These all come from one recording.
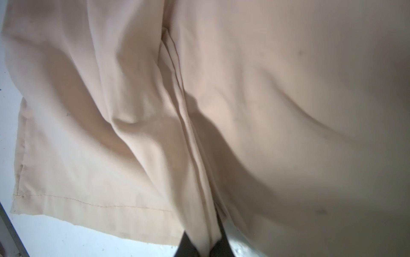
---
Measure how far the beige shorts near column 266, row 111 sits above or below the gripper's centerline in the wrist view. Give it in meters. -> 0.054 up
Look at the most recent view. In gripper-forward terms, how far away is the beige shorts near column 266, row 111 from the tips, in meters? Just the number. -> 0.025
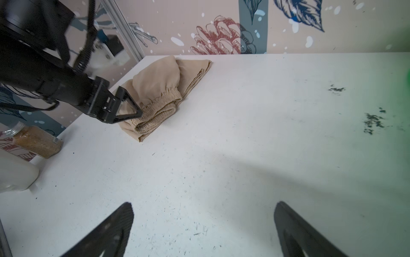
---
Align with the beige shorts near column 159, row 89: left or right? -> left
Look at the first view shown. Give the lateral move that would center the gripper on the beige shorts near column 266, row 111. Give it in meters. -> 0.041 to the right
